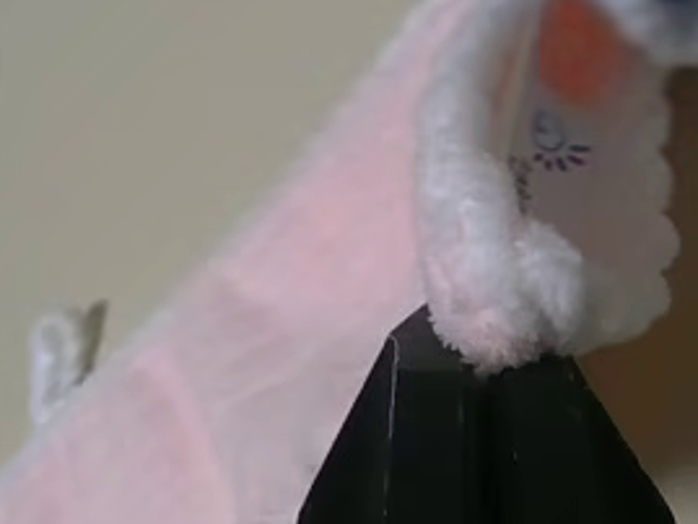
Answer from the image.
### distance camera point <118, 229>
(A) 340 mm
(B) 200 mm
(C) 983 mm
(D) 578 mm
A

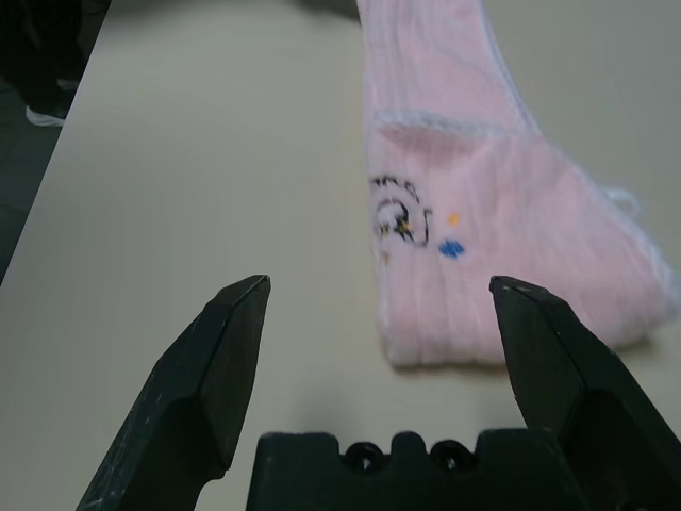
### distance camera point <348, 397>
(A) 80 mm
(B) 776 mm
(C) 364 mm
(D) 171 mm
D

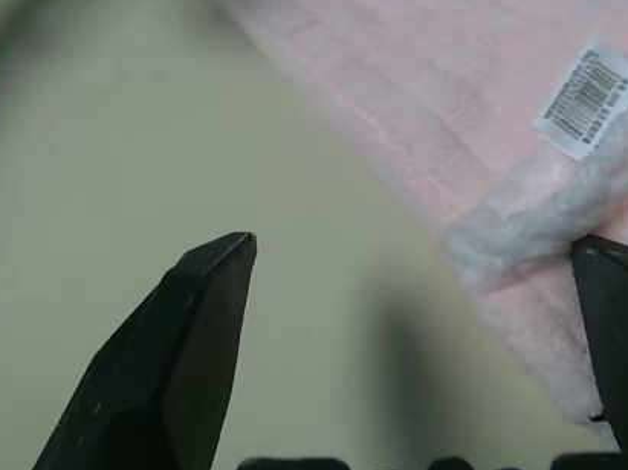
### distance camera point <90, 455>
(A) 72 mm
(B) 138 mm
A

